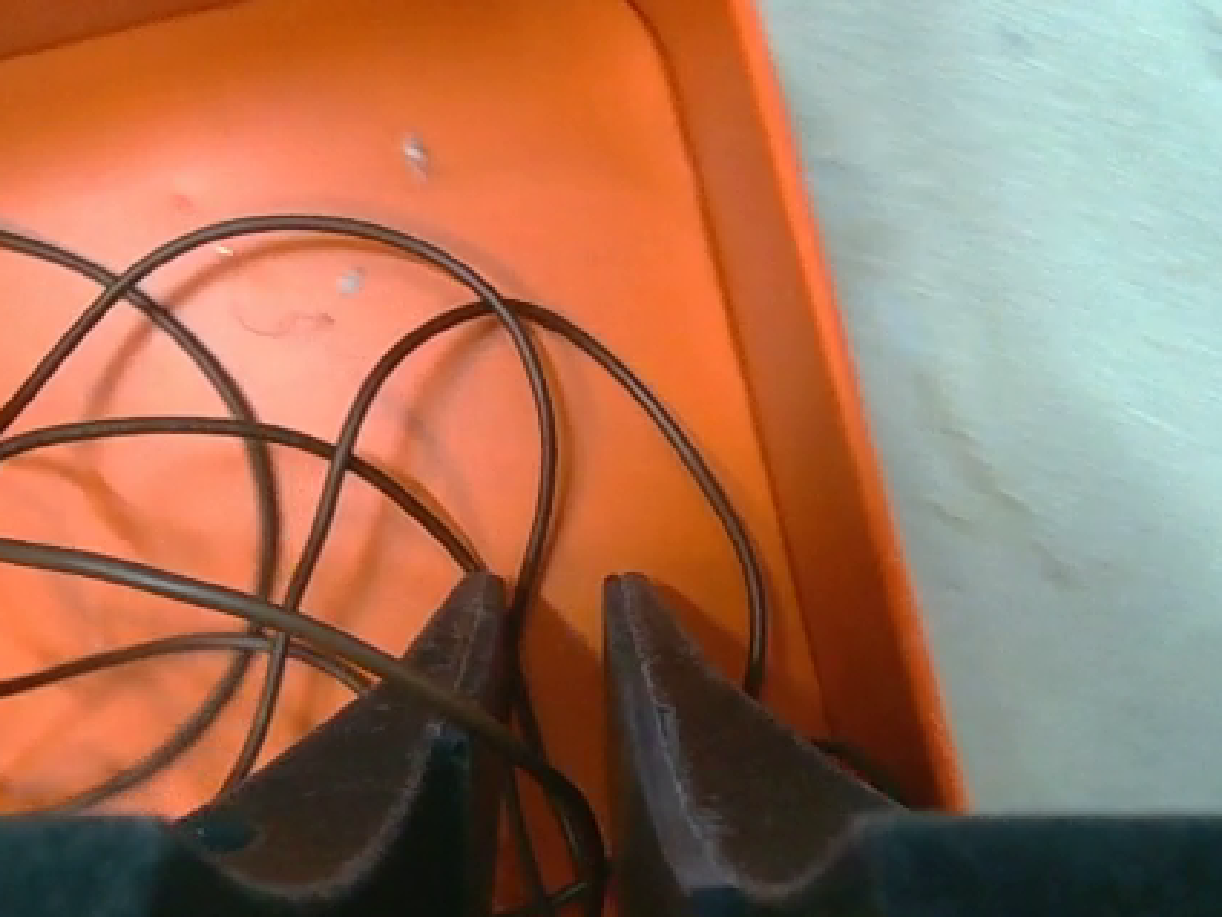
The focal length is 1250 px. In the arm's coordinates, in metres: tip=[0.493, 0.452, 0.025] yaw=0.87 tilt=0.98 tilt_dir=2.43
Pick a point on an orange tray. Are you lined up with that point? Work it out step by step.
Orange tray: at (81, 1)
Going straight down, the gripper lands at: (553, 595)
Offset right in the picture ~ -0.056 m
Offset up in the picture ~ 0.071 m
Picture right, in the arm's axes = (cos(yaw), sin(yaw)) = (cos(0.87), sin(0.87)) = (0.645, 0.764)
Picture up, in the arm's axes = (-sin(yaw), cos(yaw)) = (-0.764, 0.645)
Move = offset right * picture right + offset up * picture up = -0.056 * (0.645, 0.764) + 0.071 * (-0.764, 0.645) = (-0.090, 0.003) m
Goal = tip + move = (0.493, 0.452) + (-0.090, 0.003) = (0.403, 0.455) m
Distance to move = sqrt((-0.090)**2 + 0.003**2) = 0.090 m
Lined up (within 0.02 m)? 0.090 >= 0.02, so no
